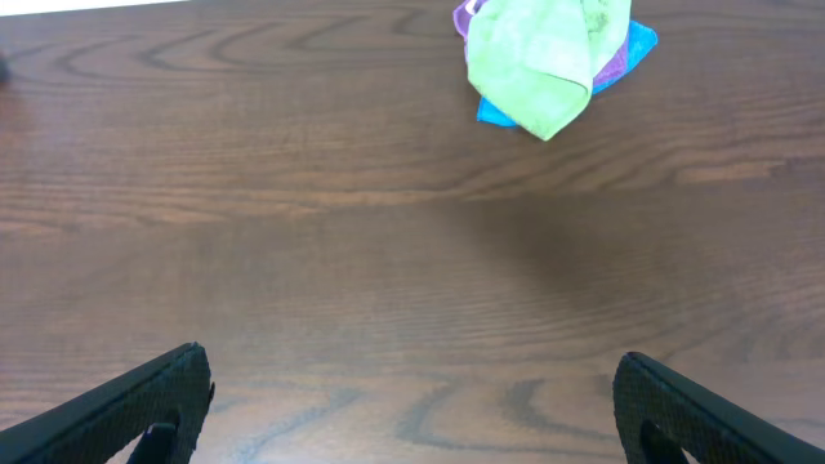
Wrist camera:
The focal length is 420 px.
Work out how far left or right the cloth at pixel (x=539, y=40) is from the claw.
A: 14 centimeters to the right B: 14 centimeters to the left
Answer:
A
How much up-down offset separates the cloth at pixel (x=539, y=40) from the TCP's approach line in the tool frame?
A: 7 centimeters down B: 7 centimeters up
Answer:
B
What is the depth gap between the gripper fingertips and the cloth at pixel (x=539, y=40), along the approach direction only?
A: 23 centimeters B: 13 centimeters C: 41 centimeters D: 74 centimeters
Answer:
C
